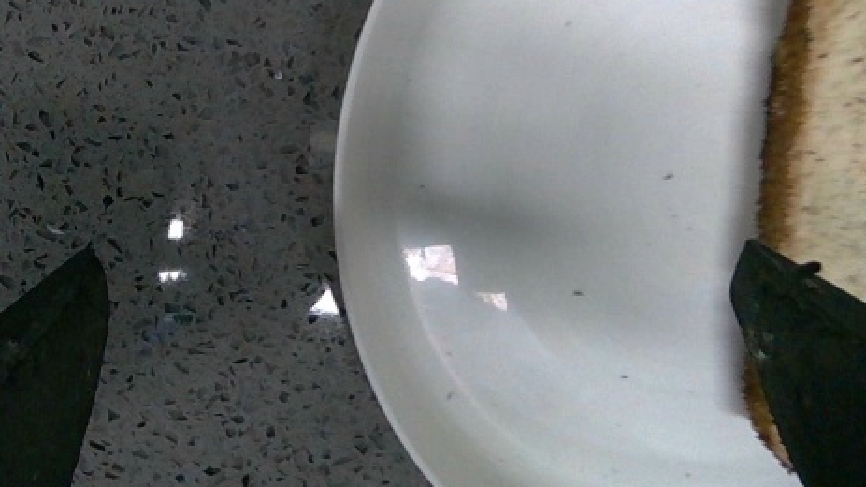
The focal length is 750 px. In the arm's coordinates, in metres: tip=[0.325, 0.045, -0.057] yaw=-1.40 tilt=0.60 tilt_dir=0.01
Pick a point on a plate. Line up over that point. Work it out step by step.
Plate: at (565, 145)
Where the gripper would land: (366, 245)
Offset right in the picture ≈ 0.044 m
Offset up in the picture ≈ 0.021 m
Picture right, in the arm's axes = (cos(yaw), sin(yaw)) = (cos(-1.40), sin(-1.40)) = (0.170, -0.985)
Picture up, in the arm's axes = (-sin(yaw), cos(yaw)) = (0.985, 0.170)
Move = offset right × picture right + offset up × picture up = 0.044 × (0.170, -0.985) + 0.021 × (0.985, 0.170) = (0.028, -0.040) m
New position = tip + move = (0.325, 0.045) + (0.028, -0.040) = (0.353, 0.005) m
Distance to move = √(0.028² + (-0.040)²) = 0.049 m
Lined up already (within 0.02 m)? 0.049 ≥ 0.02, so no
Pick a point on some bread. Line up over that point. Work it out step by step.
Bread: at (865, 182)
Where the gripper would land: (366, 245)
Offset right in the picture ≈ 0.105 m
Offset up in the picture ≈ 0.014 m
Picture right, in the arm's axes = (cos(yaw), sin(yaw)) = (cos(-1.40), sin(-1.40)) = (0.170, -0.985)
Picture up, in the arm's axes = (-sin(yaw), cos(yaw)) = (0.985, 0.170)
Move = offset right × picture right + offset up × picture up = 0.105 × (0.170, -0.985) + 0.014 × (0.985, 0.170) = (0.032, -0.101) m
New position = tip + move = (0.325, 0.045) + (0.032, -0.101) = (0.357, -0.056) m
Distance to move = √(0.032² + (-0.101)²) = 0.106 m
Lined up already (within 0.02 m)? 0.106 ≥ 0.02, so no
